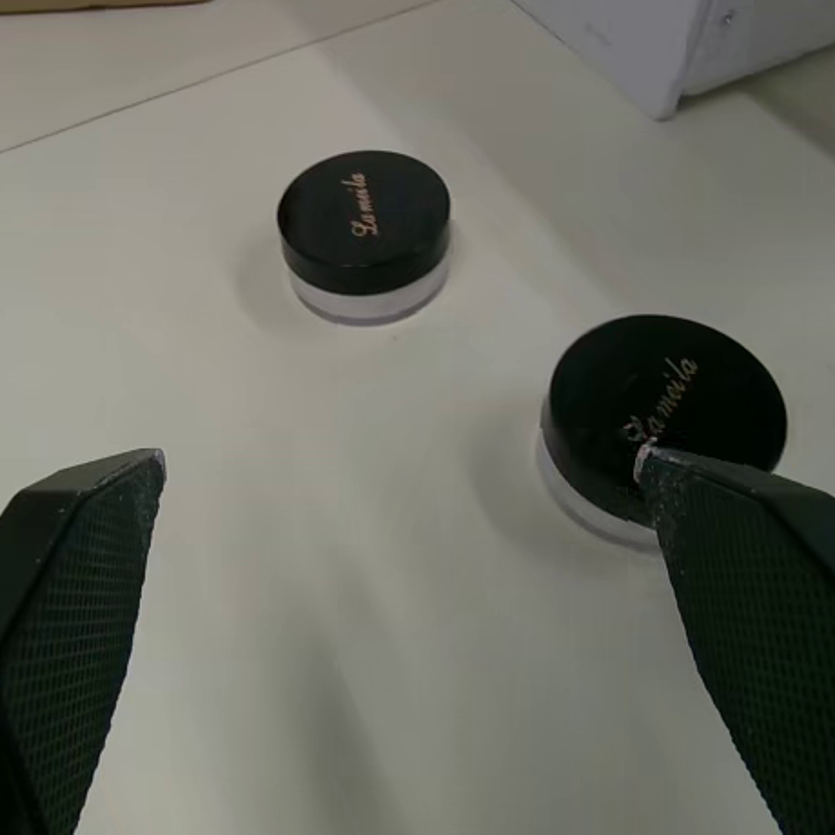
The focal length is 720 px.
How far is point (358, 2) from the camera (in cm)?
32.6
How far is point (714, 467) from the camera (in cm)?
8.8
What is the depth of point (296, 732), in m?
0.156
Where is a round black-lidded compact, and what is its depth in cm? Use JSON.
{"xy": [363, 218], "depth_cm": 20.7}
